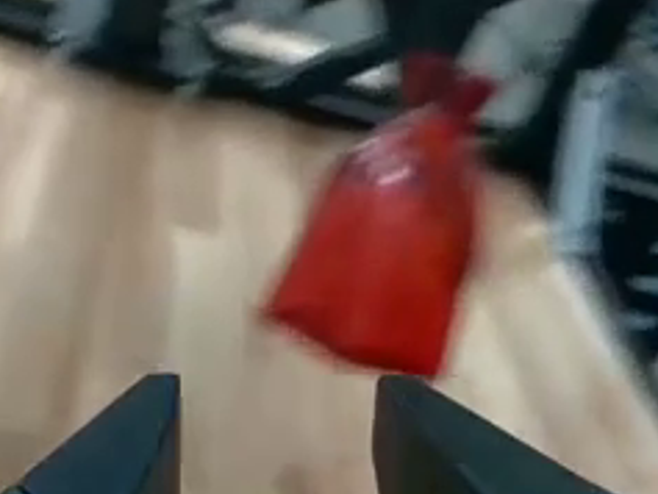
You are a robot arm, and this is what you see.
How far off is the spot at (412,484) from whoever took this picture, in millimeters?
Maybe 92 millimeters.
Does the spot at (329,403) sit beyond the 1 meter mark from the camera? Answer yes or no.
no
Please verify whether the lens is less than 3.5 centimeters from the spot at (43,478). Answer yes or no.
no
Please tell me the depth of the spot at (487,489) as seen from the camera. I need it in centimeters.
Around 8 centimeters.
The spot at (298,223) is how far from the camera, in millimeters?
Around 628 millimeters.
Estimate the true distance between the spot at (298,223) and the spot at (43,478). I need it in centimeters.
~56 centimeters
